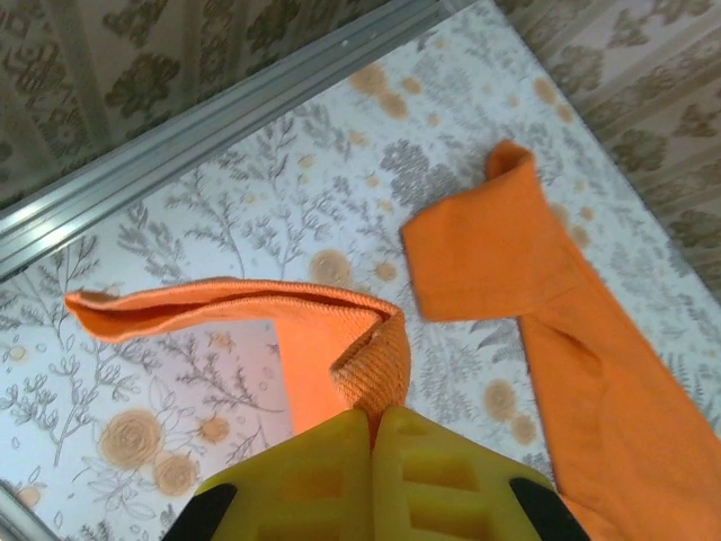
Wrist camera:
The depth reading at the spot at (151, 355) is 32.8 cm.
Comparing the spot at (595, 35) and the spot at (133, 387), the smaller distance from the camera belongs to the spot at (133, 387).
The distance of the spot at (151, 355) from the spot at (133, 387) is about 2.5 cm.
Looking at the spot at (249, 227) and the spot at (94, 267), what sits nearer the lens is the spot at (94, 267).
